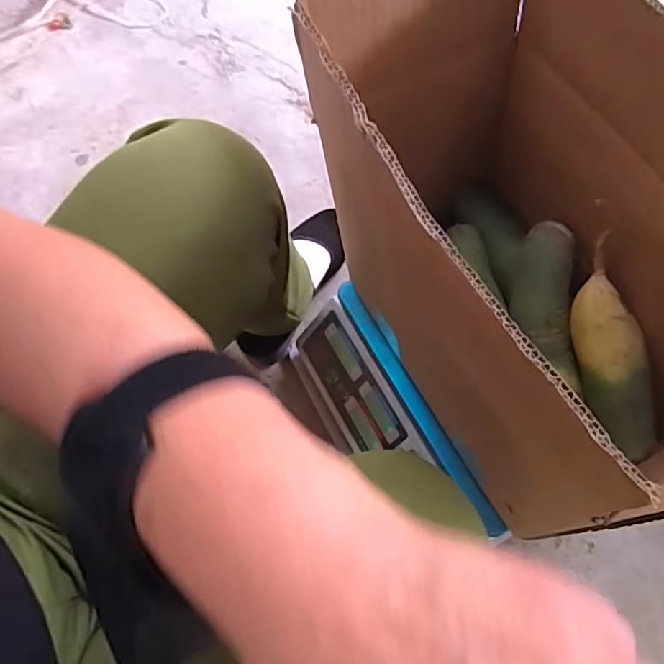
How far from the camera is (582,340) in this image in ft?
1.501

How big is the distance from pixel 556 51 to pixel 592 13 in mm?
54

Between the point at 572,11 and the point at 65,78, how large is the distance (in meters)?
0.989

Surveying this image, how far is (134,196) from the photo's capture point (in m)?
0.375

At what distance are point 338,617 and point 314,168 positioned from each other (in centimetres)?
84.6

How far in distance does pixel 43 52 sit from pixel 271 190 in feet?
3.284

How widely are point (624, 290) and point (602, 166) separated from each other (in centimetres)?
10.7

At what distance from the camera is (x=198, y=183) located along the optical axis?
1.226 feet

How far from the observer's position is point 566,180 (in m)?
0.462

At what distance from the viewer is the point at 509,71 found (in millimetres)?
469

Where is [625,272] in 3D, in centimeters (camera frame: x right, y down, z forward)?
(24.8, -5.0, 43.3)

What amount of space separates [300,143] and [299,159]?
3.1 cm

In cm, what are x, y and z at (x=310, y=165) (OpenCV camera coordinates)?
(-2.5, -26.9, 91.5)

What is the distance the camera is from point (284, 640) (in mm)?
132

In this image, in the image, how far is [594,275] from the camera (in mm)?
454

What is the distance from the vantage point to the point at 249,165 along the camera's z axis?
0.372m

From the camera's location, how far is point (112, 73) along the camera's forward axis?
108.8cm

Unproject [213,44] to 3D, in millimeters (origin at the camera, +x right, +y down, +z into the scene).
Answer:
(-204, -526, 1069)
